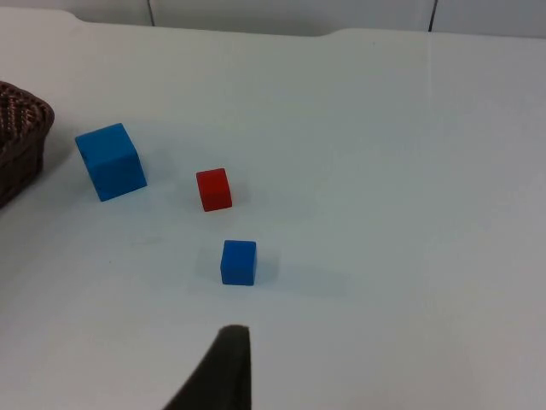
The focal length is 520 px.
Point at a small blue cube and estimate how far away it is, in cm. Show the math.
Position in the image: (238, 260)
Edges: (238, 240), (238, 284)
Size in the image = 284 - 240 = 44 px
Physical size ≈ 3.9 cm
Distance from the camera = focal length · physical size / size in the image = 520 · 3.9 / 44 = 46.1 cm
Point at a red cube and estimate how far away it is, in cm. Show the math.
Position in the image: (212, 188)
Edges: (210, 170), (218, 209)
Size in the image = √((218 - 210)² + (209 - 170)²) = 40 px
Physical size ≈ 4.0 cm
Distance from the camera = focal length · physical size / size in the image = 520 · 4.0 / 40 = 52.0 cm
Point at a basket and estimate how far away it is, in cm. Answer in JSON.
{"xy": [21, 141], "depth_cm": 48.6}
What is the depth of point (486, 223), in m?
0.498
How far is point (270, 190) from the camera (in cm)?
53.4
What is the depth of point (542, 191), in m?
0.522
